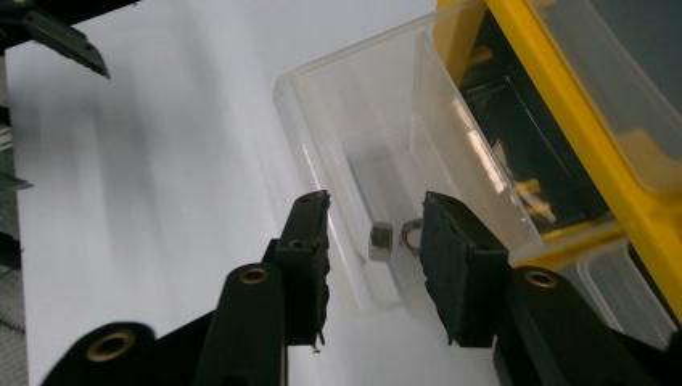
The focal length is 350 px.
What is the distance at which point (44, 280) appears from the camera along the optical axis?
26.3cm

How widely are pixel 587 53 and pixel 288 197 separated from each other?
19.4cm

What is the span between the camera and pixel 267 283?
2.74 inches

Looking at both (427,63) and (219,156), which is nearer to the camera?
(427,63)

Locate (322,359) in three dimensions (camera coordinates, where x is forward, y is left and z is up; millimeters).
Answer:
(223, 11, -107)

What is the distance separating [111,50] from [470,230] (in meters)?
0.378

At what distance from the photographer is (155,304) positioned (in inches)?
9.75

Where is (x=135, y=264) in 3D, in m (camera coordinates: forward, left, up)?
(0.259, 0.152, -0.054)

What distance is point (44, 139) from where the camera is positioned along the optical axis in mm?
305

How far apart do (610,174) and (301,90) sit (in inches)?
5.29

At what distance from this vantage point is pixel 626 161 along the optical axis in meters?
0.118

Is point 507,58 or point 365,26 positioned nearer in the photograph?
point 507,58

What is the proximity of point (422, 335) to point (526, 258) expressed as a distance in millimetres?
106

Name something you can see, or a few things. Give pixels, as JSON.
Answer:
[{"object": "clear drawer", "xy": [354, 137]}]

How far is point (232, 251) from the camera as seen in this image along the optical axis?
0.253 meters

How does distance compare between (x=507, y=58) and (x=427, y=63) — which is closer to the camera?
(x=427, y=63)

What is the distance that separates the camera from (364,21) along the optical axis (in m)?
0.304

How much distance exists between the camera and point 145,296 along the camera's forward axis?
0.822 ft
